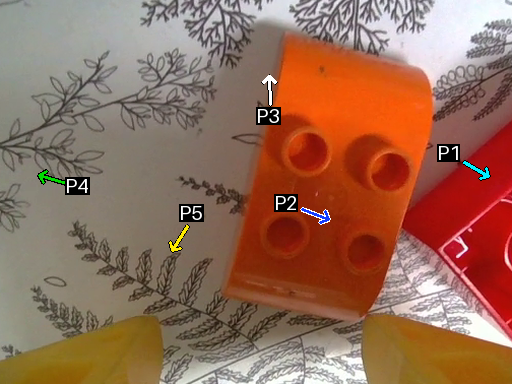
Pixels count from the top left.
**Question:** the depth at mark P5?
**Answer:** 3.9 inches

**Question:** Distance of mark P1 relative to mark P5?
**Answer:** 2.9 inches

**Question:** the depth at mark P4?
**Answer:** 3.6 inches

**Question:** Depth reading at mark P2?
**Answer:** 3.1 inches

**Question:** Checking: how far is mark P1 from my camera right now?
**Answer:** 3.3 inches

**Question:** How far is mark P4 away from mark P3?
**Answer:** 2.3 inches

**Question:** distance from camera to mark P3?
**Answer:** 3.6 inches

